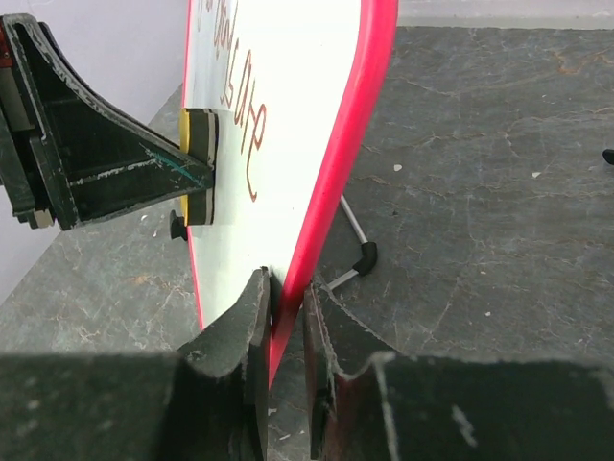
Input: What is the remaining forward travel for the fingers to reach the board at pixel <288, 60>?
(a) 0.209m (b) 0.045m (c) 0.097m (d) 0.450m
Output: (b)
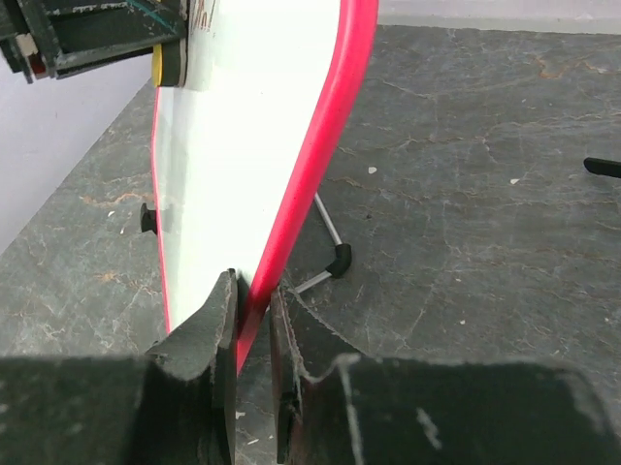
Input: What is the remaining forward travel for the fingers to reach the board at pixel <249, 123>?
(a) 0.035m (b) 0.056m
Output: (a)
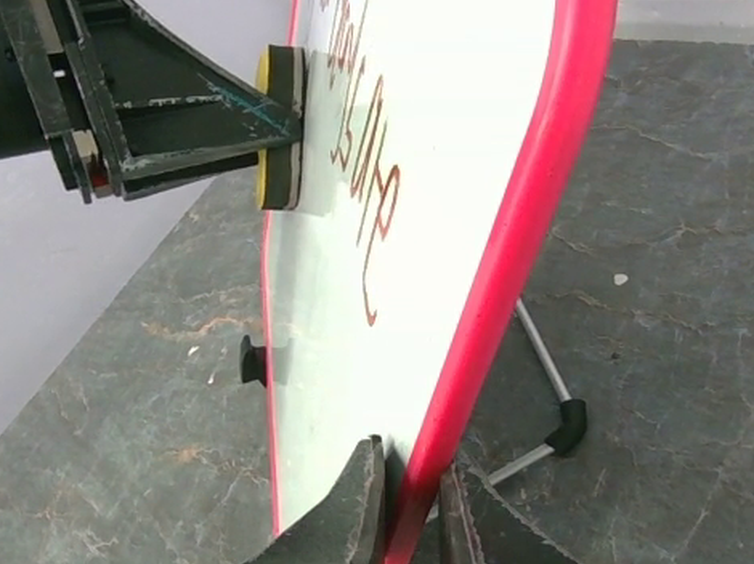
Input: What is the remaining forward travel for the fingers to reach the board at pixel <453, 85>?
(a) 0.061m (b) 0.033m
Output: (b)
